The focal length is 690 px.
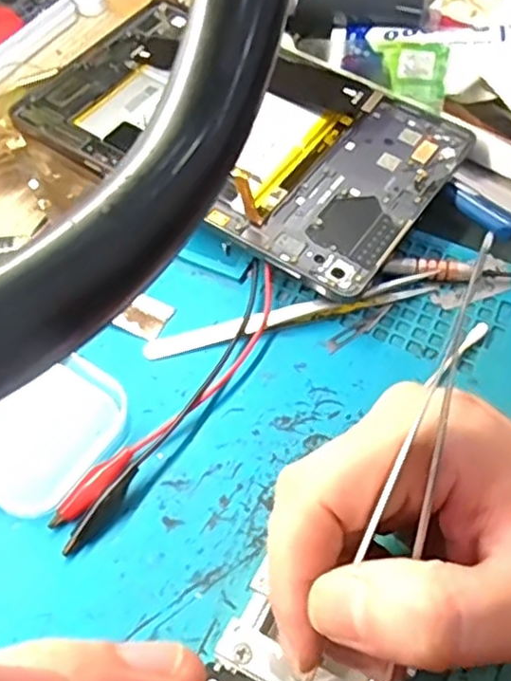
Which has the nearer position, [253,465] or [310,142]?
[253,465]

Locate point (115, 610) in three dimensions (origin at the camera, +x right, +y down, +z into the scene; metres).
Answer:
(-0.050, 0.095, 0.242)

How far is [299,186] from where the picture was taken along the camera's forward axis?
33.5cm

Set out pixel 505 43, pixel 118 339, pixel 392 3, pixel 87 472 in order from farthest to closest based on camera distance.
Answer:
pixel 392 3 > pixel 505 43 > pixel 118 339 > pixel 87 472

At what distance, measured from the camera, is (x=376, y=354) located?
0.994ft

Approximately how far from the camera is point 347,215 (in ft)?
1.078

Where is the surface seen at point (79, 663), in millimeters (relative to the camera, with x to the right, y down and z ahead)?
(-24, 44, 94)

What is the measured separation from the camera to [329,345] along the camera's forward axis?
1.002 feet

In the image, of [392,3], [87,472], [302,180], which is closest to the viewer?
[87,472]

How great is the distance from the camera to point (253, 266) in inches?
12.53

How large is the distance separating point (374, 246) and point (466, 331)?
2.25 inches

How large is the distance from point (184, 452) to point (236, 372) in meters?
0.042

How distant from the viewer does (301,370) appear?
0.979 ft

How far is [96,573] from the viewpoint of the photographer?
24.9cm

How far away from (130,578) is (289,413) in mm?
90

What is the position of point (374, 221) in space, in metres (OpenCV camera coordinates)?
(0.056, -0.056, 0.326)

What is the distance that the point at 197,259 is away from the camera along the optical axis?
328mm

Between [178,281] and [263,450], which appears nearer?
[263,450]

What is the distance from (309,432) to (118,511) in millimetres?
82

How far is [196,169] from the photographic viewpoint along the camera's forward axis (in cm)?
11.1

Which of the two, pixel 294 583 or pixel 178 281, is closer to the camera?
pixel 294 583

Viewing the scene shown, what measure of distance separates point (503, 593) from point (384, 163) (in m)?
0.243

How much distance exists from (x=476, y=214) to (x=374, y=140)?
2.54 inches
